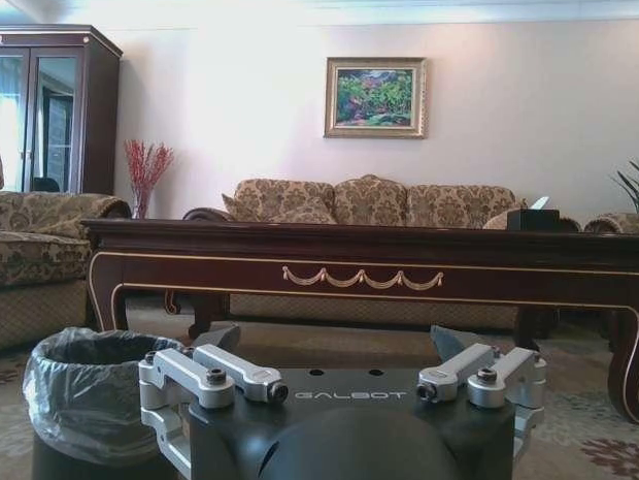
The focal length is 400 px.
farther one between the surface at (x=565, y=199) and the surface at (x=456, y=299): surface at (x=565, y=199)
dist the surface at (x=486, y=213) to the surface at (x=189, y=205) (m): 2.32
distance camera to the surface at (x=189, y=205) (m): 3.36
